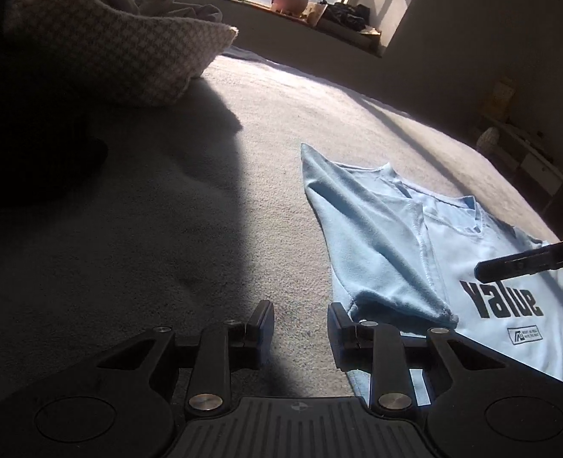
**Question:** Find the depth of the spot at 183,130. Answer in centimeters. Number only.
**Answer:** 33.1

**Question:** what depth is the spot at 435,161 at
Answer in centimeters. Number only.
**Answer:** 63.2

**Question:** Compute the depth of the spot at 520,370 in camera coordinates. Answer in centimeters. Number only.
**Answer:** 5.8

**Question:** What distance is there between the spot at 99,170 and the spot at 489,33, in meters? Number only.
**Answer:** 2.021

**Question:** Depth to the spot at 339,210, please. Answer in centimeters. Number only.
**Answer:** 30.0

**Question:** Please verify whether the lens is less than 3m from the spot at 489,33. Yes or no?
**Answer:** Yes

